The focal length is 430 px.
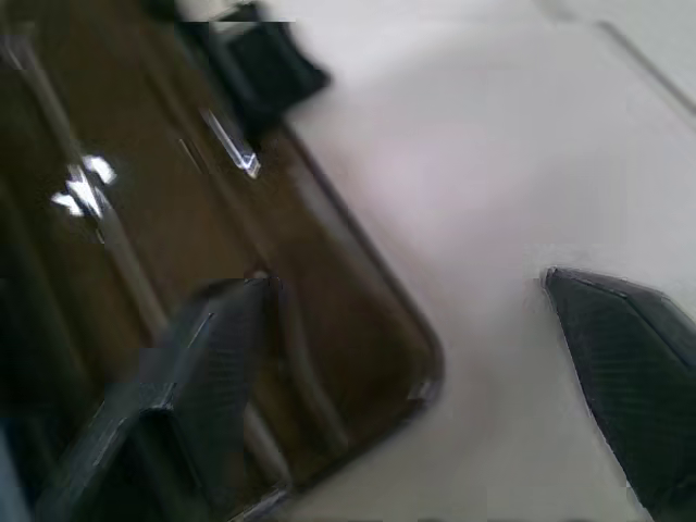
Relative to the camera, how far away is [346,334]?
9.7 cm

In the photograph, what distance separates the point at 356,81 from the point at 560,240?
0.228 feet

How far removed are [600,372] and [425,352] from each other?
34 millimetres

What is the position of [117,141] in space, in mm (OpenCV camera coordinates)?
(-61, -32, 115)

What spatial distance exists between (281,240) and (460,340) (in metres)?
0.048

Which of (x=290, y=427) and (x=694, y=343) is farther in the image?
(x=290, y=427)

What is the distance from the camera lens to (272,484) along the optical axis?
8.8cm

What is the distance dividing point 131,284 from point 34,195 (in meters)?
0.039

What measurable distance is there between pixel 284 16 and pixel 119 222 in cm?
7.7

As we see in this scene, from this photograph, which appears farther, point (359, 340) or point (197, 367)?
point (359, 340)

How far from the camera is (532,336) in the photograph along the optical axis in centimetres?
9.5

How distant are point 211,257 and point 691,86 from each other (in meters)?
0.137

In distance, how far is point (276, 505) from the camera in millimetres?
87

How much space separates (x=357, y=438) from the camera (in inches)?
3.50

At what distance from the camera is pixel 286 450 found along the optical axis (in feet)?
0.298

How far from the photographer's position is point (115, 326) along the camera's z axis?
99 millimetres

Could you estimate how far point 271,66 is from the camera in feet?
0.391

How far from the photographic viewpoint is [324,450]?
89 mm

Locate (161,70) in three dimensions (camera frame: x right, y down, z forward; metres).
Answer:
(-0.052, -0.054, 0.121)

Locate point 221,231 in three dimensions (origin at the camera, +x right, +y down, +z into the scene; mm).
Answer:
(-30, -7, 108)

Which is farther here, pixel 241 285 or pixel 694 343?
pixel 241 285
